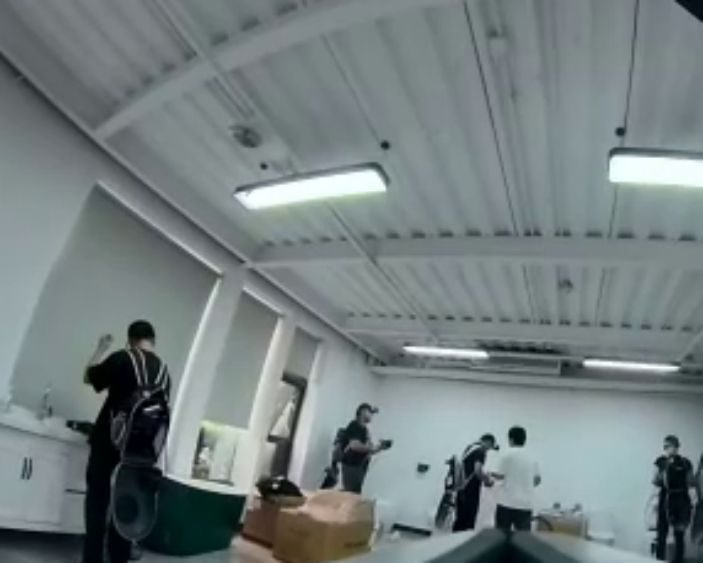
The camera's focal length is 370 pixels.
Distance between the spot at pixel [330, 259] and the spot at pixel [374, 25] please
(1) 10.7 feet
(2) 7.0 feet
2
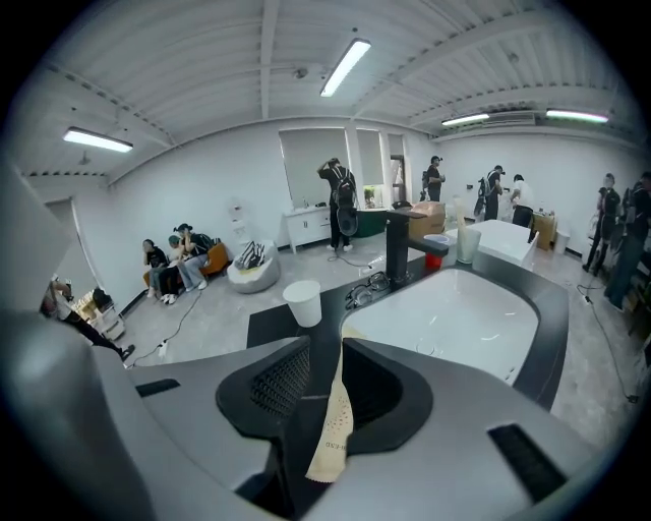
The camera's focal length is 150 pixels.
Distance between the spot at pixel [360, 307] and the spot at pixel [281, 159] please
(1) 5.2 feet
(2) 1.2 feet
(3) 2.4 feet
(4) 11.0 feet
4
